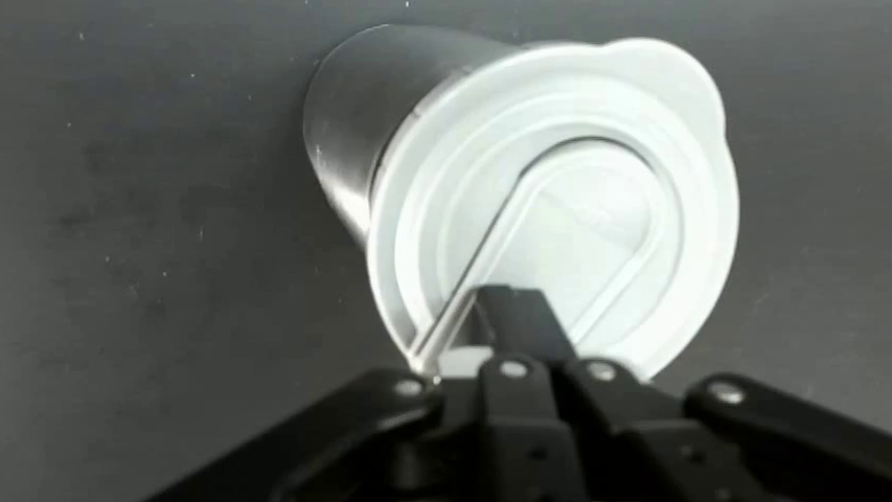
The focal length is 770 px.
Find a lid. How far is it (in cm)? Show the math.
Pixel: (555, 188)
Opposite edges: (372, 198), (738, 212)
Span in the image = √((738 - 372)² + (212 - 198)²) = 366 px
Physical span ≈ 8.6 cm
Distance from the camera = focal length · physical span / span in the image = 770 · 8.6 / 366 = 18.1 cm
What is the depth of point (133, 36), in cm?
37.2
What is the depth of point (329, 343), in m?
0.433
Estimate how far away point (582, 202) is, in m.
0.173
